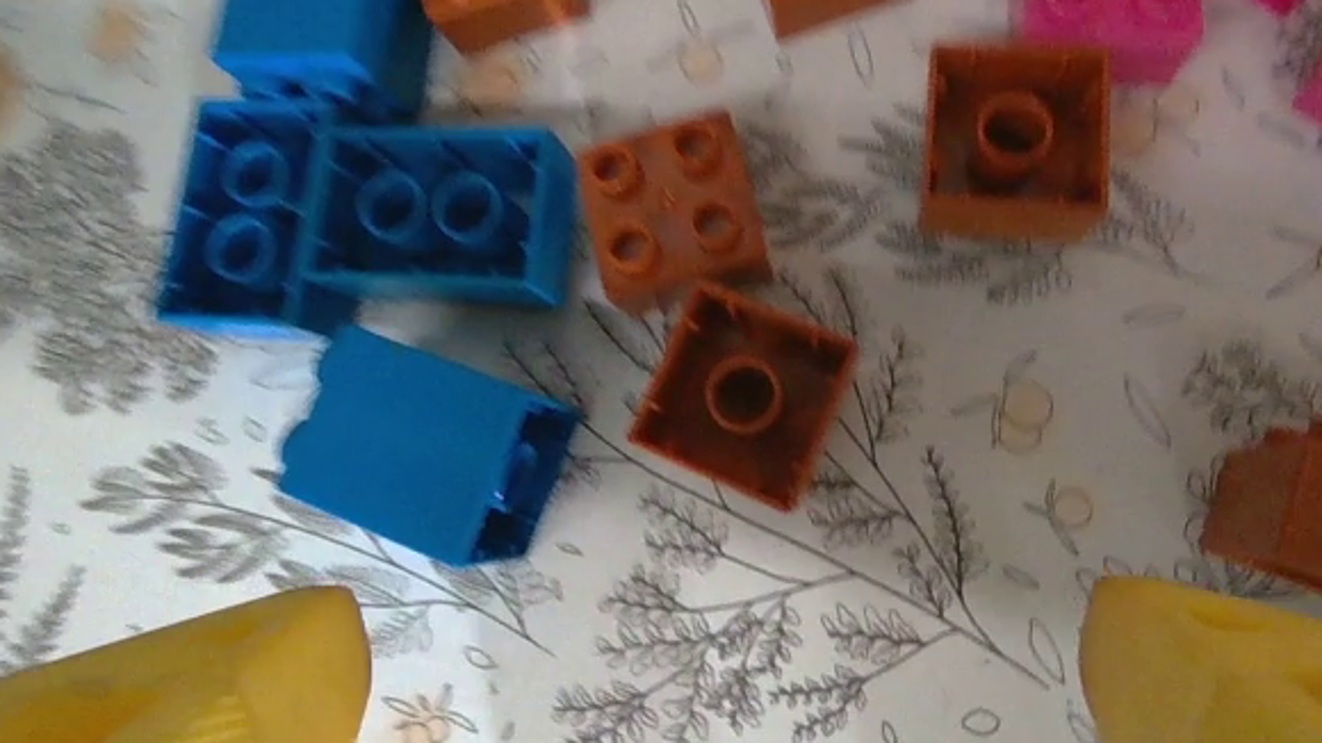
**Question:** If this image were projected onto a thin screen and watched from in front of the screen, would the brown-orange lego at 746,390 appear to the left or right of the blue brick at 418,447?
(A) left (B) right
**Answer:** B

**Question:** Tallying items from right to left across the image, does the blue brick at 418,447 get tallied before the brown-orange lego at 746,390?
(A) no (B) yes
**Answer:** A

